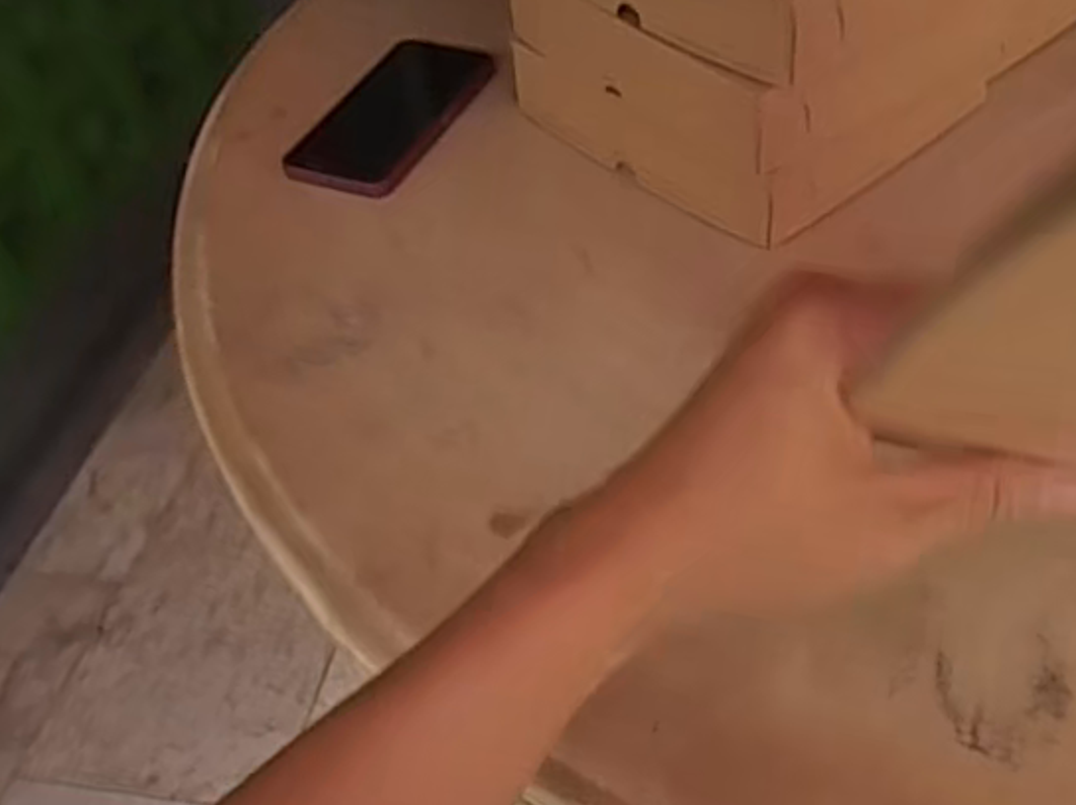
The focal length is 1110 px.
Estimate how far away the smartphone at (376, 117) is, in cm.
75.4
